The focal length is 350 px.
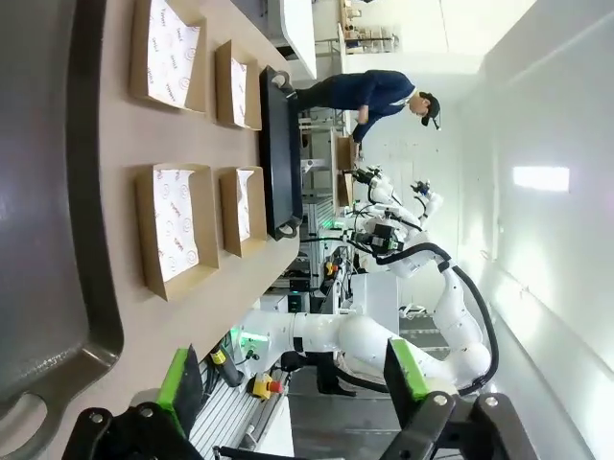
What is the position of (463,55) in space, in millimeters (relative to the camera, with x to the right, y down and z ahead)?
(2003, -2238, 3550)

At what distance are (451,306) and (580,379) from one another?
1.989m

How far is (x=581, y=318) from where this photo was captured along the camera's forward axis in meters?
1.861

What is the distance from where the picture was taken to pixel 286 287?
8.687ft

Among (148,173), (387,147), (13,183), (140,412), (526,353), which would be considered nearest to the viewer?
(140,412)

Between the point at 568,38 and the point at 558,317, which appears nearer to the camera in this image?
the point at 568,38

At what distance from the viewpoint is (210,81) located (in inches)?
19.90

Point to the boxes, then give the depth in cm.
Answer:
(172,241), 40.9 cm

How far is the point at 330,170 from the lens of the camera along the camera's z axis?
245.7 cm

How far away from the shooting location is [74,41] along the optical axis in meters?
0.220

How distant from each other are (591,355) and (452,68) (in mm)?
3424

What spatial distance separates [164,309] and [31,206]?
221 millimetres

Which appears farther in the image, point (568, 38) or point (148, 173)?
point (568, 38)

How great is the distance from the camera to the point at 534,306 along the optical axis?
2.558 meters

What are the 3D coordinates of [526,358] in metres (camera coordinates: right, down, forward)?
(2.088, 1.130, 2.617)

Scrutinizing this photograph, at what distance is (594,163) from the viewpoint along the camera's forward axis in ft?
5.657

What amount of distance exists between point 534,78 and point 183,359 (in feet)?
11.079

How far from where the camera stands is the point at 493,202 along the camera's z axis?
342.3cm
